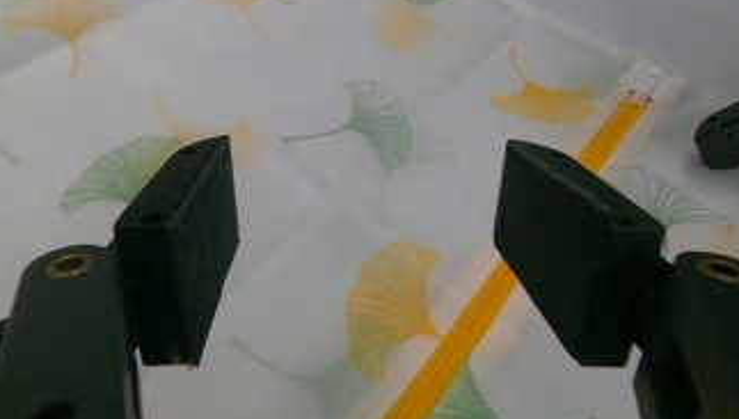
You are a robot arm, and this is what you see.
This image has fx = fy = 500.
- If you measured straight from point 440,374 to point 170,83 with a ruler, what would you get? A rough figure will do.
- 18 centimetres.
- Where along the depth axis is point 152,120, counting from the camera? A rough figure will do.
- 22 centimetres.
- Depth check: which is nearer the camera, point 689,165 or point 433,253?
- Point 433,253.
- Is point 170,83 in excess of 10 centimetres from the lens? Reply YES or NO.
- YES.
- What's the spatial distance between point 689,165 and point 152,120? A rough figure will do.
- 25 centimetres.
